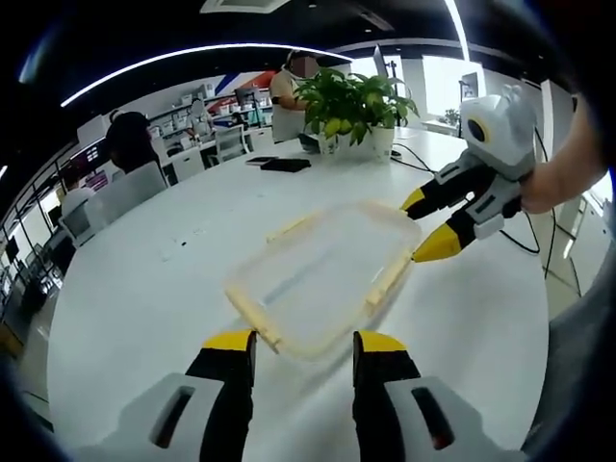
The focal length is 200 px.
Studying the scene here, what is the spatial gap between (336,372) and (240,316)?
118mm

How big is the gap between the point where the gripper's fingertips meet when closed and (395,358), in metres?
0.07

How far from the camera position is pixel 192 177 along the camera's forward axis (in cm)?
77.6

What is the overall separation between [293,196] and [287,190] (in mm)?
44

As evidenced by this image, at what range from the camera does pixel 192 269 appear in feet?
0.90

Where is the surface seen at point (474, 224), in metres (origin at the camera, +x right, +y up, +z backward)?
(0.143, 0.012, -0.128)

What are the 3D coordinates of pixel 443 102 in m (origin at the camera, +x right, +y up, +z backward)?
(3.394, 3.343, -3.251)

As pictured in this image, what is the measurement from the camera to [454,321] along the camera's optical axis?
0.15 meters

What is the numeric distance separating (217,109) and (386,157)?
16.709 ft

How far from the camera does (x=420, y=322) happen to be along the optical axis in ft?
0.55

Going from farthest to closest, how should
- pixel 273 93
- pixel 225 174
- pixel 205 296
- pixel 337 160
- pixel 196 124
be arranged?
pixel 196 124 > pixel 273 93 > pixel 225 174 > pixel 337 160 > pixel 205 296

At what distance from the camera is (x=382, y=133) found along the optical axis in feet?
1.68

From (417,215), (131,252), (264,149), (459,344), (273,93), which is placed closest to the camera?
(459,344)

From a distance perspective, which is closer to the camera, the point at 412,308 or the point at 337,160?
the point at 412,308

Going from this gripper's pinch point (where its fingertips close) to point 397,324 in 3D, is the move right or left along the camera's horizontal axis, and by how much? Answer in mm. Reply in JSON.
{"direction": "right", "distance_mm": 93}

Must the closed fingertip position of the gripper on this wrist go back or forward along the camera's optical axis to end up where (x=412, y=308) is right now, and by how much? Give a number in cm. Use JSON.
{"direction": "forward", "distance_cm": 5.8}

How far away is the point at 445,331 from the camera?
15.1cm

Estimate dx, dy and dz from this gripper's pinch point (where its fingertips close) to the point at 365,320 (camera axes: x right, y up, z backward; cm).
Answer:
(6.2, -2.9, -5.9)

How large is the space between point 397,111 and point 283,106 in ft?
3.08

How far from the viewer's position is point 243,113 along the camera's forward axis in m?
3.72

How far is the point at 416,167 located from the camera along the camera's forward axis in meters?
0.52

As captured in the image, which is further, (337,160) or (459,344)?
(337,160)

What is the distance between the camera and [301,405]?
12.3 cm

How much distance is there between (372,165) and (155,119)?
522.7 cm

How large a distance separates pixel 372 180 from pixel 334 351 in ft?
1.35

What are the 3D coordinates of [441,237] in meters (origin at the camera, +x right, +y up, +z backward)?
(0.118, 0.001, -0.148)

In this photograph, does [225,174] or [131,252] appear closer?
[131,252]
